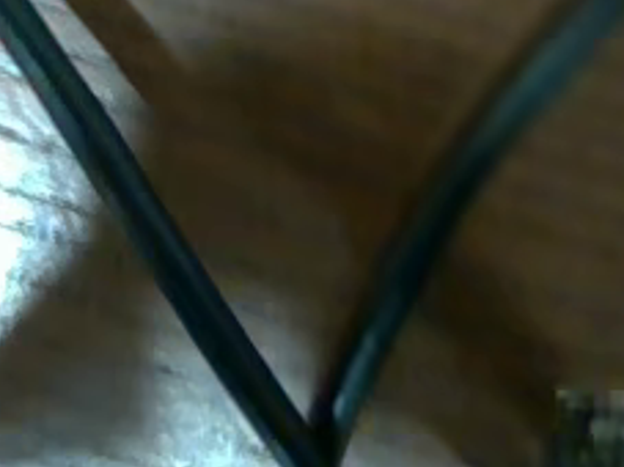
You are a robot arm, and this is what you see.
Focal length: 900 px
Measured from the camera, point [416, 418] is 0.100 m away.
The camera sees point [229, 81] at a depth of 0.090 m.
Point [100, 465] has a depth from the camera of 0.103 m.
